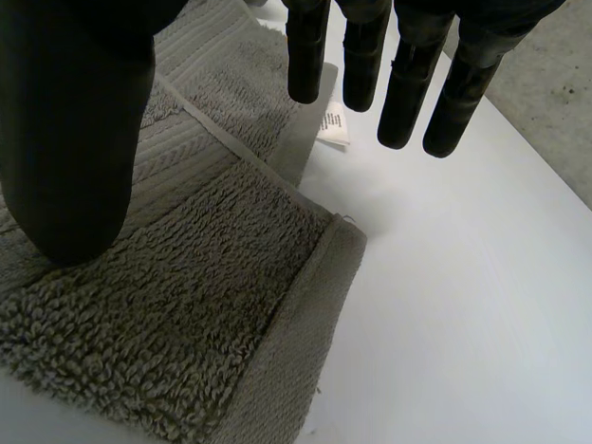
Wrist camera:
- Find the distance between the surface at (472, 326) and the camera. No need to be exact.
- 206 mm.
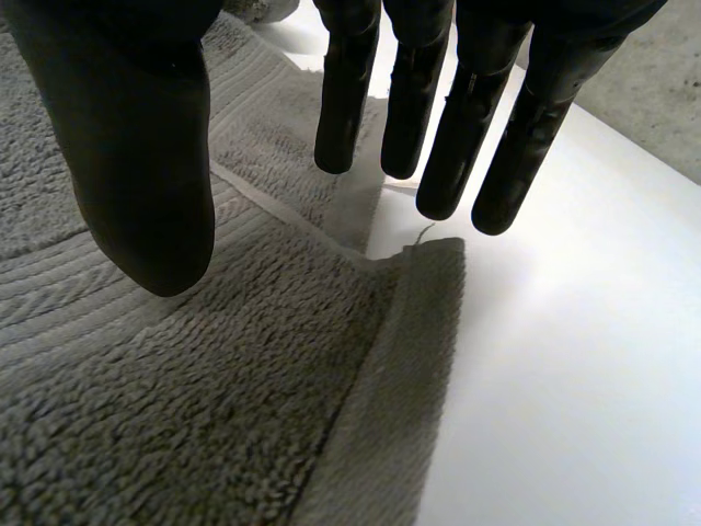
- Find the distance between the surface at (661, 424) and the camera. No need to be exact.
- 165 mm.
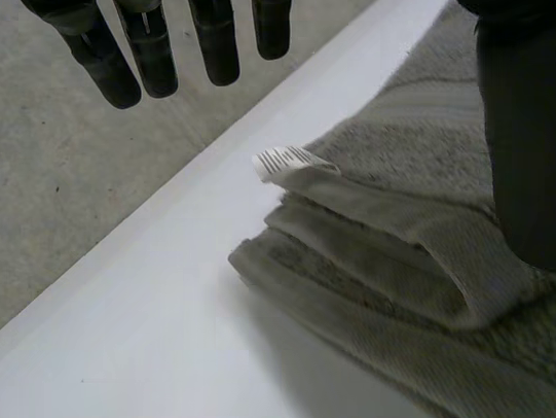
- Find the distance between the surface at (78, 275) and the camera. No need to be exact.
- 540 mm.
